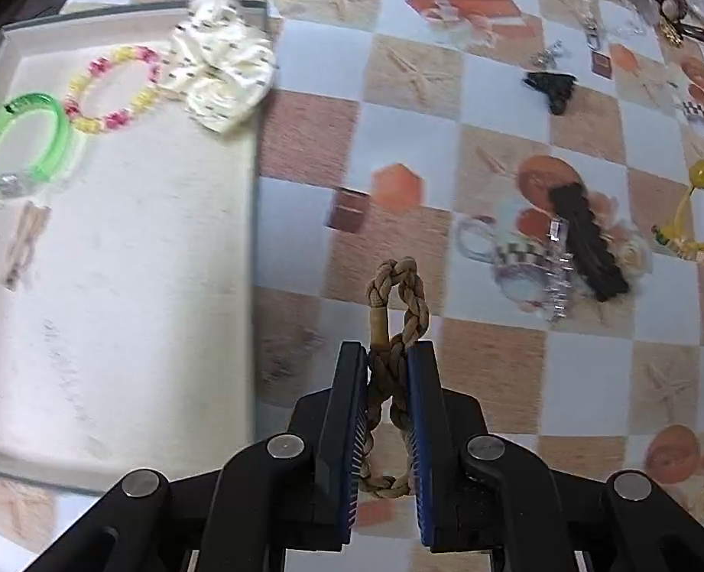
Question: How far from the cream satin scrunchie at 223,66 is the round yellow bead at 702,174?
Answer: It comes to 0.247 m.

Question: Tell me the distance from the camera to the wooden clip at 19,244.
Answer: Roughly 0.239 m from the viewpoint.

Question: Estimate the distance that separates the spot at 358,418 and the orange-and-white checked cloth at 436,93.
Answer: Roughly 0.255 m.

